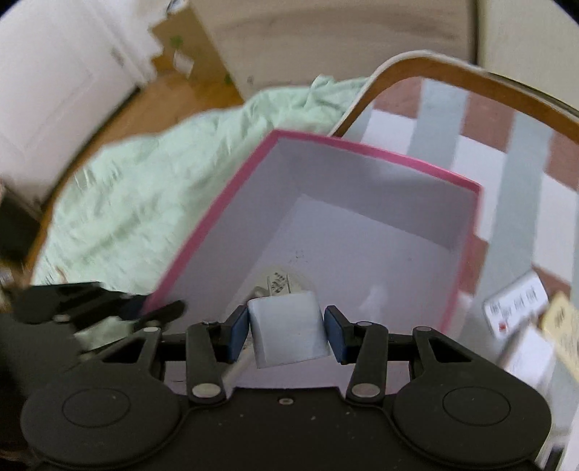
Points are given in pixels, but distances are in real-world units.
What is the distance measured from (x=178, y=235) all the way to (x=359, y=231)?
10.08 inches

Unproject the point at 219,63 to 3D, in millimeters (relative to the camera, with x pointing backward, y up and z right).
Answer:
(-575, 445, -176)

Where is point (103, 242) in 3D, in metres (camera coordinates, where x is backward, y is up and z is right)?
(-0.426, -0.007, -0.356)

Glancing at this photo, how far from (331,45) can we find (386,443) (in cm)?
43.9

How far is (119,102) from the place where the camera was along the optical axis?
0.953m

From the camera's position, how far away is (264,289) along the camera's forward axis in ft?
0.896

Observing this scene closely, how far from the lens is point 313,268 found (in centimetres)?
28.4

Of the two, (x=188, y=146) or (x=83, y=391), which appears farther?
(x=188, y=146)

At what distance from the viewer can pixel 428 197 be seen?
8.32 inches

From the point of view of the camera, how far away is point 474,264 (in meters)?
0.235

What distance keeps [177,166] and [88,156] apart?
0.724m

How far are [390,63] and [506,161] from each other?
203 millimetres

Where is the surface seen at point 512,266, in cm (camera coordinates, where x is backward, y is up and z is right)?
(-21.6, -2.9, 24.4)

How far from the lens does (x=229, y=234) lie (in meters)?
0.253

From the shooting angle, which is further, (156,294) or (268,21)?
(268,21)

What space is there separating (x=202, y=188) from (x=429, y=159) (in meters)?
0.329

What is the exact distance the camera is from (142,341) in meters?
0.075

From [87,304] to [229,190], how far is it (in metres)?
0.154

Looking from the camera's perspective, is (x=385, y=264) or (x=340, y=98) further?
(x=340, y=98)

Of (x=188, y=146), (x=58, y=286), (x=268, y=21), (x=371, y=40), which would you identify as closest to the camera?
(x=58, y=286)

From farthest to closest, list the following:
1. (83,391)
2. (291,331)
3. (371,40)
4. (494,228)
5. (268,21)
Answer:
(268,21), (371,40), (494,228), (291,331), (83,391)

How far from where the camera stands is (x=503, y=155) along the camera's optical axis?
0.259 meters

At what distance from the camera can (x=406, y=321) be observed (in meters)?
0.231
